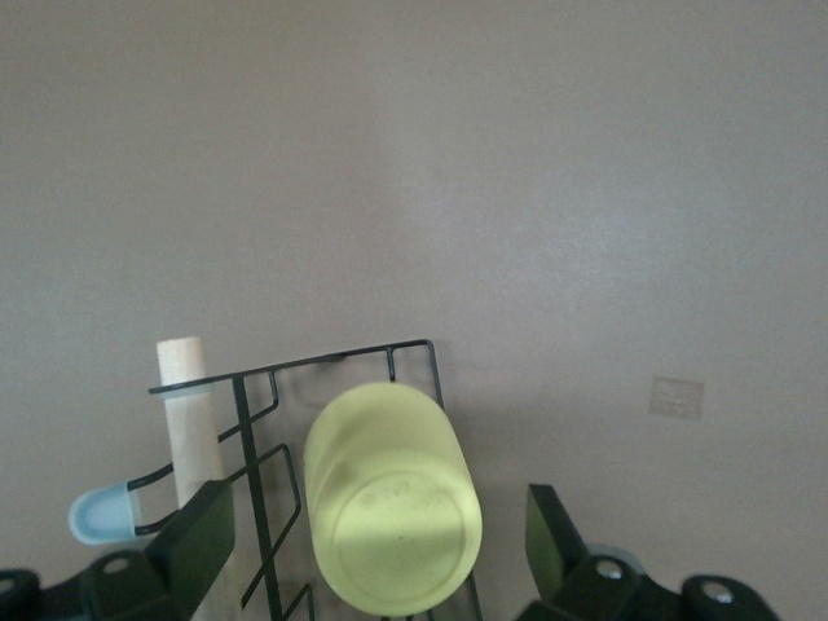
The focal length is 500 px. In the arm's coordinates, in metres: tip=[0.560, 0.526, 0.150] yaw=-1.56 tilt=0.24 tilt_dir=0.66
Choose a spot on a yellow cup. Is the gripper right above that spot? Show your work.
Yellow cup: at (392, 498)
Going straight down, the gripper lands at: (384, 494)
Gap right in the image ≈ 0.003 m
Gap up in the image ≈ -0.001 m
Image right, in the arm's axes = (cos(yaw), sin(yaw)) = (cos(-1.56), sin(-1.56)) = (0.011, -1.000)
Image up, in the arm's axes = (-sin(yaw), cos(yaw)) = (1.000, 0.011)
Move = gap right × image right + gap up × image up = 0.003 × (0.011, -1.000) + (-0.001) × (1.000, 0.011) = (-0.001, -0.003) m
New position = tip + move = (0.560, 0.526) + (-0.001, -0.003) = (0.559, 0.523) m
Length of the move = √((-0.001)² + (-0.003)²) = 0.003 m
Lined up (within 0.02 m)? 0.003 < 0.02, so yes
